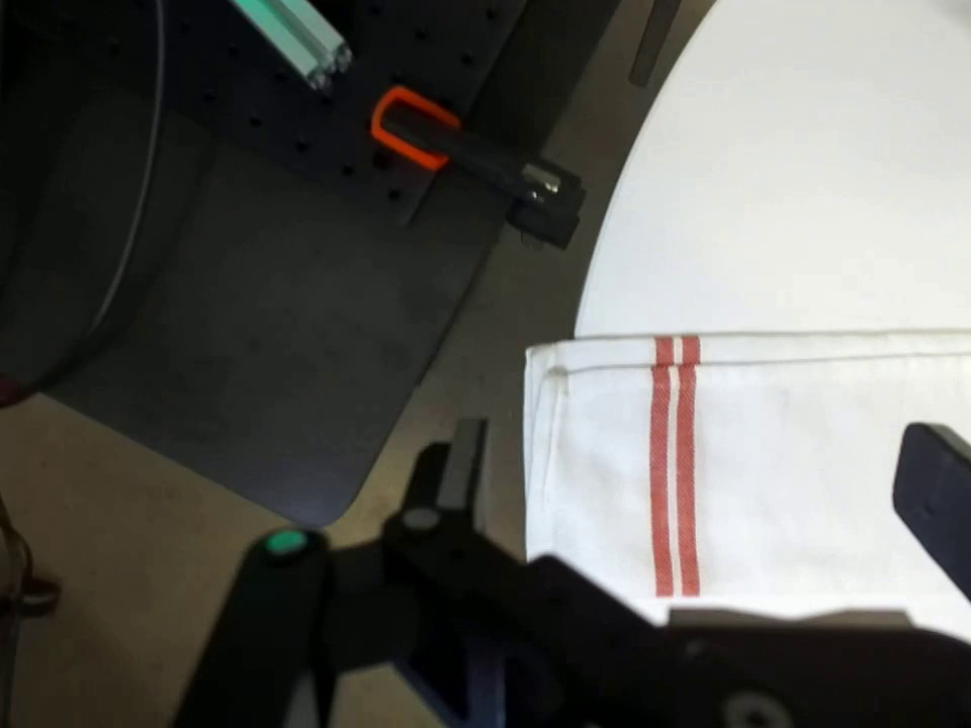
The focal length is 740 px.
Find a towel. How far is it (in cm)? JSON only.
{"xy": [714, 441], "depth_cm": 39.3}
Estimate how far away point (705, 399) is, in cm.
39.2
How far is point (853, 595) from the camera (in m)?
0.40
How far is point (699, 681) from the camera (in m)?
0.08
